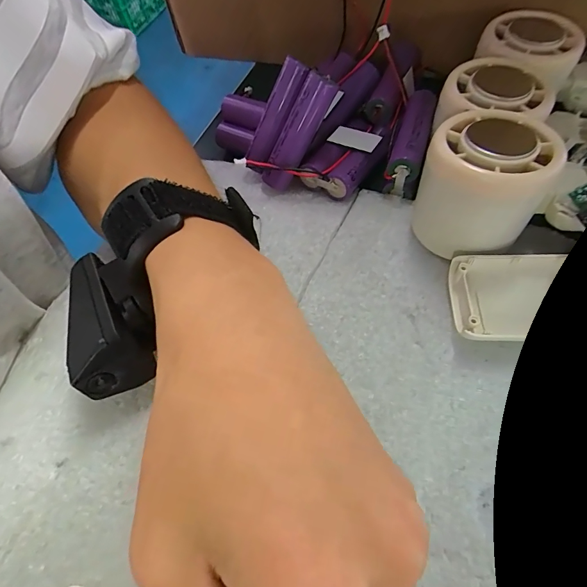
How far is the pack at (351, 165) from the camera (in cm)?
23.5
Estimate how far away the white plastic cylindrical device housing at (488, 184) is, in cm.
18.4
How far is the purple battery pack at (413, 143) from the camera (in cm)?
22.9
